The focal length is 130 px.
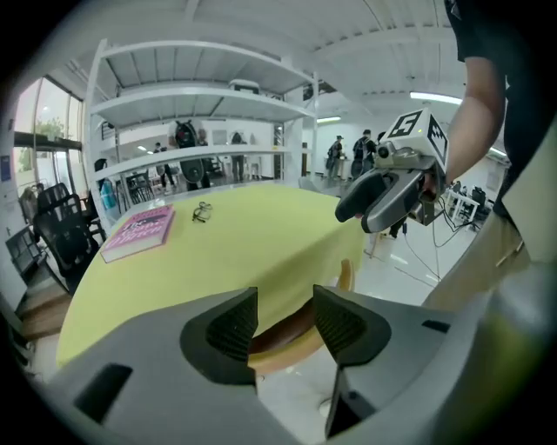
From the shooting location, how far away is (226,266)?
184mm

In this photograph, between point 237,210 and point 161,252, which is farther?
point 237,210

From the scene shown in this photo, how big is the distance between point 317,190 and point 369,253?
39.30 inches

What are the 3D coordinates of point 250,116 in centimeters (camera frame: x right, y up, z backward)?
(-37.5, 121.9, -122.9)

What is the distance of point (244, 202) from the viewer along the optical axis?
451mm

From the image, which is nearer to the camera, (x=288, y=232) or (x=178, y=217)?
(x=288, y=232)

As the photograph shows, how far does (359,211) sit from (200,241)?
0.981ft

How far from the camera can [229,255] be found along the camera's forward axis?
207 mm

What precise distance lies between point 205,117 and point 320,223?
5.171 feet

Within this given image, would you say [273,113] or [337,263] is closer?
[337,263]

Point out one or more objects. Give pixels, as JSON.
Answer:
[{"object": "rail", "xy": [296, 335]}]

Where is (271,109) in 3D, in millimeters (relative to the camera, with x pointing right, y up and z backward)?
(-110, 1097, -1039)

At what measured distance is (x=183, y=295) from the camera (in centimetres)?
13.2

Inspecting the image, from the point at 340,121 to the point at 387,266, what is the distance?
208.45 inches

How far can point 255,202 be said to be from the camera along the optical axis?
0.452 meters

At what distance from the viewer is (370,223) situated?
0.120 meters

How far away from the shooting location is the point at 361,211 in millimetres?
201

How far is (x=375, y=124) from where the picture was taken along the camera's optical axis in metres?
3.242
